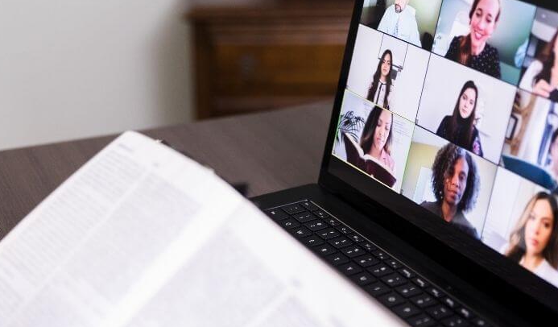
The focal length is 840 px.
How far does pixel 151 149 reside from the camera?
2.19 ft

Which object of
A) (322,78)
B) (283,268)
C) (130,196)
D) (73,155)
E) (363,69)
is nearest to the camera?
(283,268)

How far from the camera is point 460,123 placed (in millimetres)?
718

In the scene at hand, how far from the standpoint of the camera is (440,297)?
2.32 feet

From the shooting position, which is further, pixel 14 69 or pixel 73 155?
pixel 14 69

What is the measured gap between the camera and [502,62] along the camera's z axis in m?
0.67

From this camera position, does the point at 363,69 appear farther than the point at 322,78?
No

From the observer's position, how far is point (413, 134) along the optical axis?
30.5 inches

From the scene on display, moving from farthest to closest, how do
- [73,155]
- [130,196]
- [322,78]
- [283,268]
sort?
[322,78], [73,155], [130,196], [283,268]

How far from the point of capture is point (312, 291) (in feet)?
1.73

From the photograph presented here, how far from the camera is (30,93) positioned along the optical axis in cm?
229

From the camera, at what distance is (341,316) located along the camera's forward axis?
0.51m

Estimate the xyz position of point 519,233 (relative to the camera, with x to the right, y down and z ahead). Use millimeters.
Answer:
(192, 56, 664)

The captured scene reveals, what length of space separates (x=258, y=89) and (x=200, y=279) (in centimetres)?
147

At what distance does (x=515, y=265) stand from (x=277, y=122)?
1.74 ft

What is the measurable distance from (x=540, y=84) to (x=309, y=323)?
0.27 meters

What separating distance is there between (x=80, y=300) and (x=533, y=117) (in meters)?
0.37

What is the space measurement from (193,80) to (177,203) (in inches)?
62.6

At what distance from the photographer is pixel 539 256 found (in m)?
0.65

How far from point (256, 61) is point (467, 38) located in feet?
4.25

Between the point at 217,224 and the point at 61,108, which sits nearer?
the point at 217,224

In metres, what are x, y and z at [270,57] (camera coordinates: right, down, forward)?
(-0.02, -0.25, 1.98)

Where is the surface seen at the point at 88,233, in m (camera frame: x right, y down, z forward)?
(-0.15, 0.05, 0.64)
